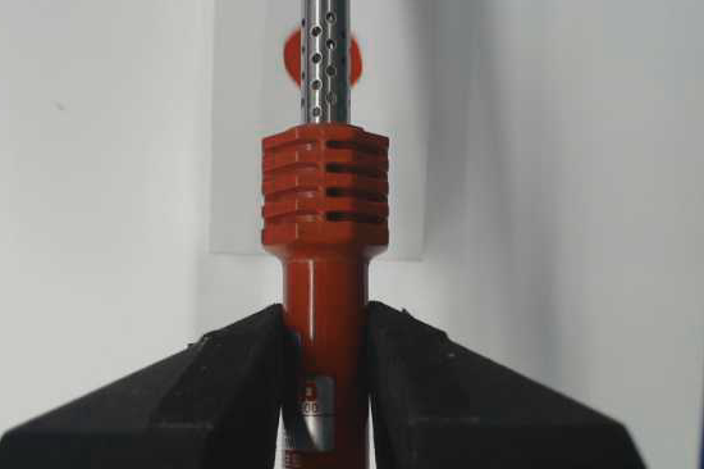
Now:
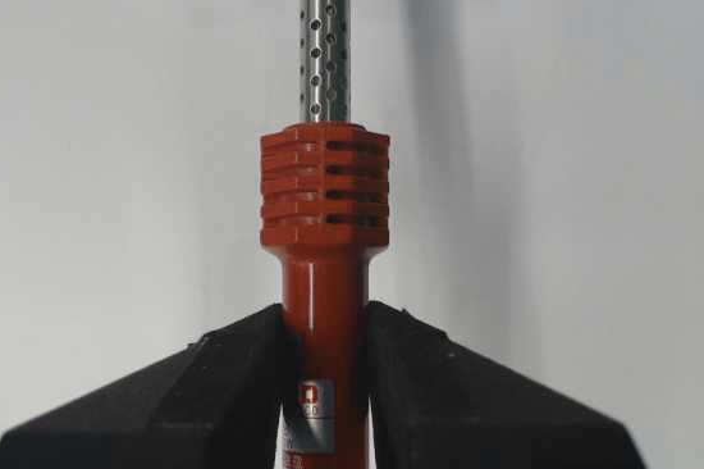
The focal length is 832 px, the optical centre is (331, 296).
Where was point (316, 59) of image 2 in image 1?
moved
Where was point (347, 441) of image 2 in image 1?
moved
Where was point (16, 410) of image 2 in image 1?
out of view
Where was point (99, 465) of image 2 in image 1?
on the gripper
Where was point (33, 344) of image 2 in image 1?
out of view
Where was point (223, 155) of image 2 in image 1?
hidden
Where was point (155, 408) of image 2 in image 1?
on the gripper
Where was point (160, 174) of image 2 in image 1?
hidden
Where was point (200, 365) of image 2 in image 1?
on the gripper
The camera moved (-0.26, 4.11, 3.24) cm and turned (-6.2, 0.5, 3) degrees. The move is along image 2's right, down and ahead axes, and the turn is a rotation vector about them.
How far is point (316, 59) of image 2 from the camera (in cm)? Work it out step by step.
Match in image 1: it moved, so can't triangulate
Depth ≈ 15.6 cm
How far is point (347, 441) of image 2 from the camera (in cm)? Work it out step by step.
Match in image 1: it moved, so can't triangulate
Depth ≈ 15.0 cm
